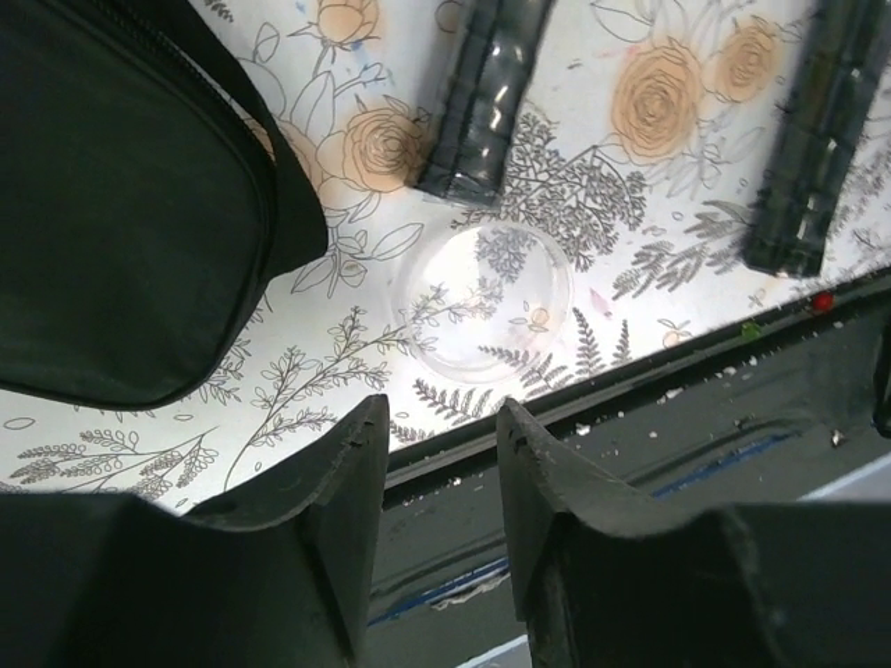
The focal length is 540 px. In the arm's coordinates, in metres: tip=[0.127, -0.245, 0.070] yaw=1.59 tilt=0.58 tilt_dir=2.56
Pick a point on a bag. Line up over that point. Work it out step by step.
Bag: at (153, 219)
Going straight down, the gripper lands at: (385, 333)
Offset right in the picture ≈ -0.067 m
Offset up in the picture ≈ 0.048 m
Picture right, in the arm's axes = (cos(yaw), sin(yaw)) = (cos(1.59), sin(1.59)) = (-0.019, 1.000)
Picture up, in the arm's axes = (-sin(yaw), cos(yaw)) = (-1.000, -0.019)
Move = offset right × picture right + offset up × picture up = -0.067 × (-0.019, 1.000) + 0.048 × (-1.000, -0.019) = (-0.047, -0.068) m
Target = tip + move = (0.127, -0.245) + (-0.047, -0.068) = (0.080, -0.313) m
Distance to move = √((-0.047)² + (-0.068)²) = 0.083 m
Lined up before moving (within 0.02 m)? 0.083 ≥ 0.02, so no
